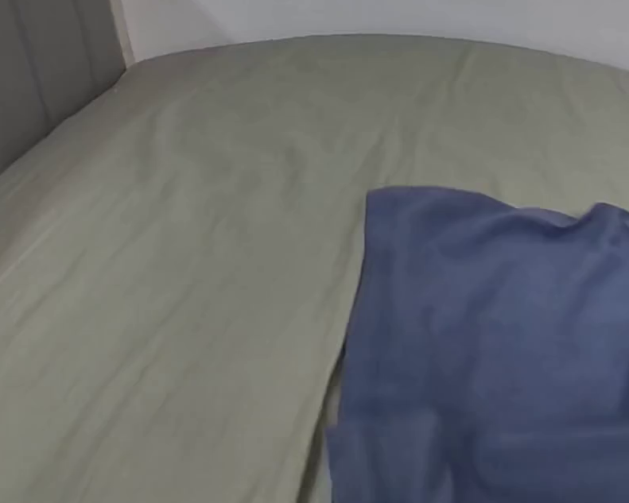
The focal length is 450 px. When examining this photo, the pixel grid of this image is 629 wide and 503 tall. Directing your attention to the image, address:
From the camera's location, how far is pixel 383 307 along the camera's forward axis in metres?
0.267

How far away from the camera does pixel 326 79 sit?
0.636 meters

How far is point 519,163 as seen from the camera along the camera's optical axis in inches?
16.07

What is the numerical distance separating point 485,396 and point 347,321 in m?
0.092

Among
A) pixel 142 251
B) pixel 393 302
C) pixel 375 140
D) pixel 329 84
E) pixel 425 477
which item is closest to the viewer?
pixel 425 477

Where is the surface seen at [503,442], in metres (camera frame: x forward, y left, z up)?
(0.185, -0.089, -0.087)

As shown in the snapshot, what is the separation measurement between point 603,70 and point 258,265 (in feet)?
2.770

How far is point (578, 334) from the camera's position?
0.237 metres

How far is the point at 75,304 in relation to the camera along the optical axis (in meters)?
0.307

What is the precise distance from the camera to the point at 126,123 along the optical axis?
23.70 inches

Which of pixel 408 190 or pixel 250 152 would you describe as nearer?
pixel 408 190

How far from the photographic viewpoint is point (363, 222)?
1.114 feet

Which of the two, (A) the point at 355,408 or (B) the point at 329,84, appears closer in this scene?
(A) the point at 355,408

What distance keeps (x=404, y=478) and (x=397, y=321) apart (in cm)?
9.9

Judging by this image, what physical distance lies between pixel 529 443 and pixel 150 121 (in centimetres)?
58.4

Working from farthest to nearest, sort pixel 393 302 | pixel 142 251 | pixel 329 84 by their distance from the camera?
pixel 329 84, pixel 142 251, pixel 393 302

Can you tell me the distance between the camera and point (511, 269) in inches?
11.26

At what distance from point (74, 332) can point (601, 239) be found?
38.5 cm

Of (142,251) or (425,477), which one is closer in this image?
(425,477)

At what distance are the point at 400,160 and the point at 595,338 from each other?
0.244 meters

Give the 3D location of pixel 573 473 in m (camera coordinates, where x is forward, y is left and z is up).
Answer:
(0.168, -0.121, -0.098)

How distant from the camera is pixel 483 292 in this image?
27.2cm

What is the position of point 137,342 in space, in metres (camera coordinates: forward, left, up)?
(0.268, 0.111, -0.051)
